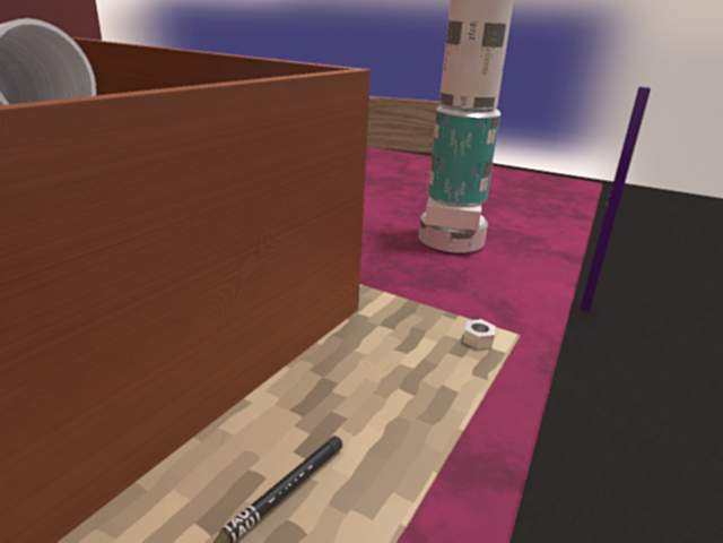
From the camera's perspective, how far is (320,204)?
15.95 inches

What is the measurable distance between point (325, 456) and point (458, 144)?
0.394 meters

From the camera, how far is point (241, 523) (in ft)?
0.932

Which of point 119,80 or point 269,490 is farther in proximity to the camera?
point 119,80

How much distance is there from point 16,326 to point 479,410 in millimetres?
301

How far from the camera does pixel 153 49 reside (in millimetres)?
521

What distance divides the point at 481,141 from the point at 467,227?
0.333 ft

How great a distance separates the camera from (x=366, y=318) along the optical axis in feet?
1.635

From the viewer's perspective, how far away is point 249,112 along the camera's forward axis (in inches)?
12.35

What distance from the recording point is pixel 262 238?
1.170ft

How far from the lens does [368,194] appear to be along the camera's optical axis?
853 mm

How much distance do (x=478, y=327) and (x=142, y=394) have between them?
0.955 ft

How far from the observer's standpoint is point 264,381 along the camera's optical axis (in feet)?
1.332

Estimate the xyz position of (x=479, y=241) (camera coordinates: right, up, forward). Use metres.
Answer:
(0.147, 0.037, 0.651)

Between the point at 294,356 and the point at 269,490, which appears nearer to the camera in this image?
the point at 269,490

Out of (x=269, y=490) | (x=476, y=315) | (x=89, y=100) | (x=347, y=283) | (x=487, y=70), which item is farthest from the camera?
(x=487, y=70)

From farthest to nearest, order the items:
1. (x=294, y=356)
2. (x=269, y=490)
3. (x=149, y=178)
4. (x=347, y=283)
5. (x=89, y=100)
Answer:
(x=347, y=283) > (x=294, y=356) > (x=269, y=490) > (x=149, y=178) > (x=89, y=100)

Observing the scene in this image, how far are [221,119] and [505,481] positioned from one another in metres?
0.281

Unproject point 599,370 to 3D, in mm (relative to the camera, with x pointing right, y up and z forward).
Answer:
(854, -355, 1882)

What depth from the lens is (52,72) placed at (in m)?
0.372

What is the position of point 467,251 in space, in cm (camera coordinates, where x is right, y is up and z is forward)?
(13.0, 2.4, 64.7)

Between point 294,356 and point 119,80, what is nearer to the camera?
point 294,356

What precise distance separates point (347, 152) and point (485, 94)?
0.235 metres
